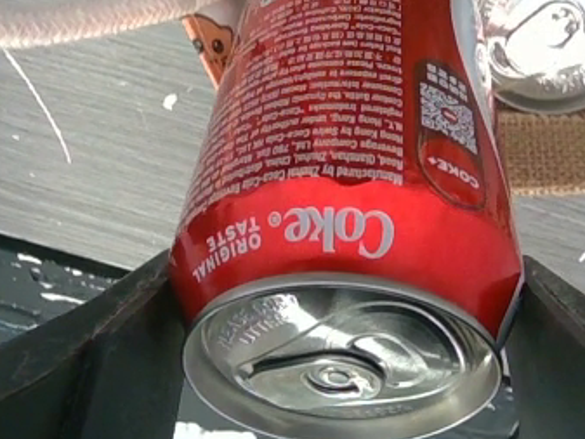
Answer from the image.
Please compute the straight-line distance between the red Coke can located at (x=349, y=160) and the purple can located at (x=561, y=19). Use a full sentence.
Taking depth into account, the red Coke can located at (x=349, y=160) and the purple can located at (x=561, y=19) are 11.7 cm apart.
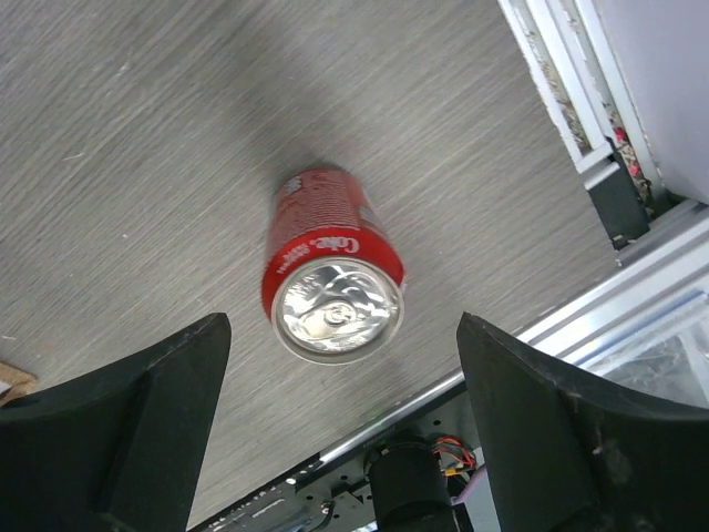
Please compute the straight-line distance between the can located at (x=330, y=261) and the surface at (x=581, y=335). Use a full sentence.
Taking depth into account, the can located at (x=330, y=261) and the surface at (x=581, y=335) are 26.9 cm apart.
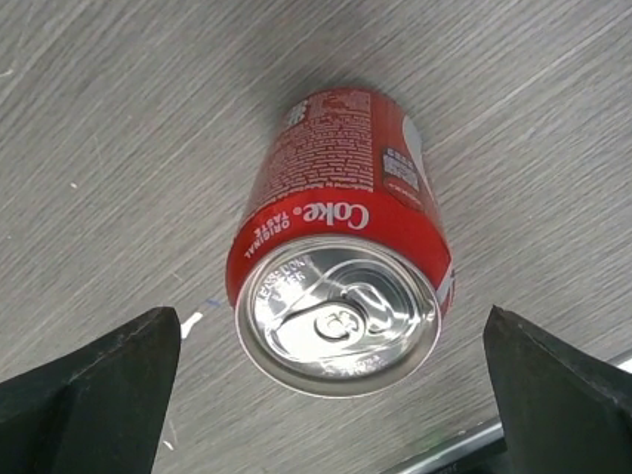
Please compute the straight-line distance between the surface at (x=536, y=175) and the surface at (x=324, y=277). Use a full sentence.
Taking depth into account, the surface at (x=536, y=175) and the surface at (x=324, y=277) are 14.2 cm apart.
